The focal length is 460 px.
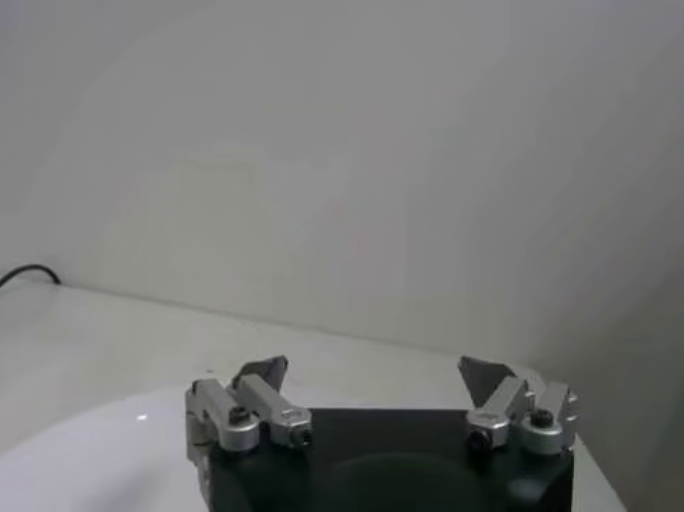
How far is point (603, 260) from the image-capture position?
1.895ft

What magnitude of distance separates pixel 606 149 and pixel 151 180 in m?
0.572

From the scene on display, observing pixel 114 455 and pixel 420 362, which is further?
pixel 420 362

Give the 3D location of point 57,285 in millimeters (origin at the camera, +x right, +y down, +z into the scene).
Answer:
(-392, 41, 643)

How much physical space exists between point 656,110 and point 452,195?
253 mm

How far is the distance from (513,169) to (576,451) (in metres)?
0.320

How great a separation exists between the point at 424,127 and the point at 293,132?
0.528 ft

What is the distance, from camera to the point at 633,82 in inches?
20.58

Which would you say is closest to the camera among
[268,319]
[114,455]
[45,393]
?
[114,455]

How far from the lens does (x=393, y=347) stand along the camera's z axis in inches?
23.87

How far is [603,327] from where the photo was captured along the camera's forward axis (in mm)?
601

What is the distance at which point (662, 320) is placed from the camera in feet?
1.941

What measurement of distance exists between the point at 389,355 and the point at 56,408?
35.1 centimetres

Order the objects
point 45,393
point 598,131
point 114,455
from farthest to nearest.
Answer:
point 598,131, point 45,393, point 114,455

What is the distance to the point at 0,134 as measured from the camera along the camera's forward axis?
0.621 metres

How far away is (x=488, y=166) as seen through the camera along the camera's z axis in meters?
0.562

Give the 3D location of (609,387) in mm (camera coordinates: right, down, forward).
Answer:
(369, 181, 621)

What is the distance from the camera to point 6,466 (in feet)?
0.871

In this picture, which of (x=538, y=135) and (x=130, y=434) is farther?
(x=538, y=135)

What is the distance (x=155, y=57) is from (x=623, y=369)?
0.733 metres

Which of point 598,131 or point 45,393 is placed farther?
point 598,131

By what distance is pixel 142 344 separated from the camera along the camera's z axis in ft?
1.657

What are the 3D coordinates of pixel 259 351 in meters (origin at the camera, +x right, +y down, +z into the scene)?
(-0.094, 0.110, 0.533)
